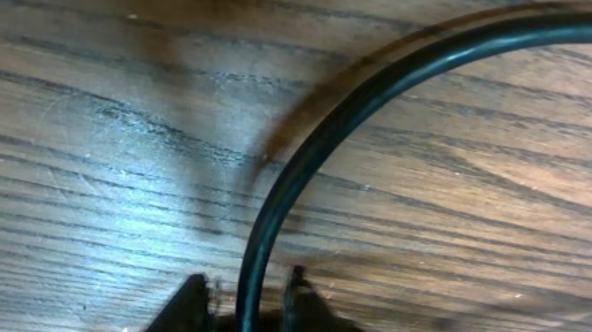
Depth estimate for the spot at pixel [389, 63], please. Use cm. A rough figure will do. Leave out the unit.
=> 8
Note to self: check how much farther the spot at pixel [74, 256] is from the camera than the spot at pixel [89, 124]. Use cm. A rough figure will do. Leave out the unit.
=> 2
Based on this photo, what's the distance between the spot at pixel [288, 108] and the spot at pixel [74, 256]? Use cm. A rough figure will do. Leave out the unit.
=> 6
